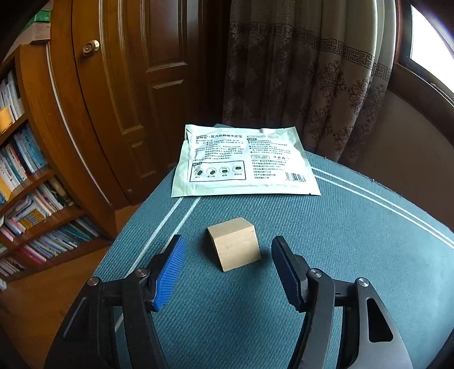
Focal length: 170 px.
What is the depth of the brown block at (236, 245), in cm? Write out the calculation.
Actual size ≈ 3.4 cm
Edges: (228, 221), (243, 265)
Apparent size = √((243 − 228)² + (265 − 221)²) = 46 px
Distance from the camera = focal length × actual size / apparent size = 170 × 3.4 / 46 = 12.6 cm
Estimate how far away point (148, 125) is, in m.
0.718
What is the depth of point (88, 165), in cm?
66.6
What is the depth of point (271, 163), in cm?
17.3
